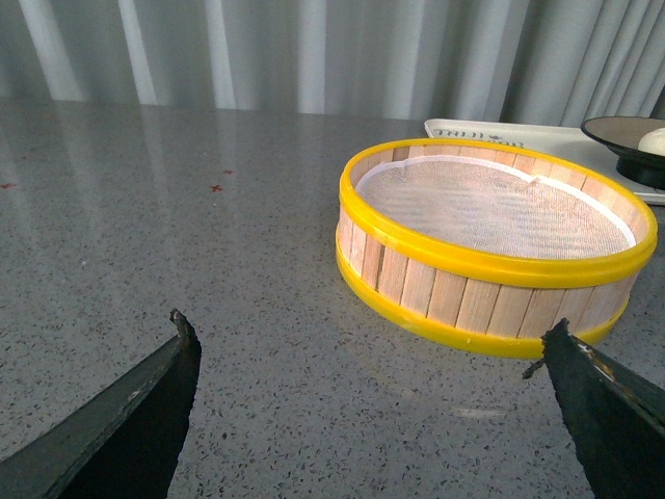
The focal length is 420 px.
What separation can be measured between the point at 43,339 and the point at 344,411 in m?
0.185

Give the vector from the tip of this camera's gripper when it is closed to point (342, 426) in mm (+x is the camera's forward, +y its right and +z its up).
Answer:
(102, -4, -63)

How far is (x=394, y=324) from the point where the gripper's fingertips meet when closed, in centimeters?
17.4

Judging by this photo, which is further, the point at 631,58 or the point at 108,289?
the point at 631,58

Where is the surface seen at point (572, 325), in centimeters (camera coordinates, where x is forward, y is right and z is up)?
(24.5, 14.3, -4.2)

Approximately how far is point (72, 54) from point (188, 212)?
0.521m

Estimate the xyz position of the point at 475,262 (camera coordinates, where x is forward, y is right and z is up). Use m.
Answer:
(0.224, 0.078, -0.004)

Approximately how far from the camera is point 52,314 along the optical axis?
26.5 centimetres

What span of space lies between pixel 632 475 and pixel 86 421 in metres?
0.096

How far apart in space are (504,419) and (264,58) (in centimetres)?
67.7

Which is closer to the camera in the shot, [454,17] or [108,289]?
[108,289]

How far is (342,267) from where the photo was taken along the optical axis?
31.3cm

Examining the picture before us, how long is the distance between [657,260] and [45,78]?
91.6 centimetres

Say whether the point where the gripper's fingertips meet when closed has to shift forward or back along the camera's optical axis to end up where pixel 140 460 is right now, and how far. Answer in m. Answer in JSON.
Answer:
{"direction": "back", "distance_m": 0.028}

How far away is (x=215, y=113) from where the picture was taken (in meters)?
0.719

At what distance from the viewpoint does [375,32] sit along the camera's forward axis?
2.224ft

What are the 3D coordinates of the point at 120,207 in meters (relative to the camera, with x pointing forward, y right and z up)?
(0.398, -0.205, 0.047)

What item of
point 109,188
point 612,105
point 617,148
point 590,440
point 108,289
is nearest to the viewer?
point 590,440

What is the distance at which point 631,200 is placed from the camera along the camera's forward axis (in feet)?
1.003

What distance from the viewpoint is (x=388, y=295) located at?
0.269 metres

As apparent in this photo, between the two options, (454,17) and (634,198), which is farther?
(454,17)

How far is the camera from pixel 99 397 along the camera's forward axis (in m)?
0.073

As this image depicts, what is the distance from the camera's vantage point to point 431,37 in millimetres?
659

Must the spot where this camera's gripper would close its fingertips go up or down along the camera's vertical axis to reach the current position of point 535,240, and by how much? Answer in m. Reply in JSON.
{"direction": "up", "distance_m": 0.033}

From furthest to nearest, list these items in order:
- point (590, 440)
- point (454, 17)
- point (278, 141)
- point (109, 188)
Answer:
point (454, 17), point (278, 141), point (109, 188), point (590, 440)

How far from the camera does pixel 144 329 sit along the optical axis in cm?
25.7

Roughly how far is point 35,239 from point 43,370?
16.5 centimetres
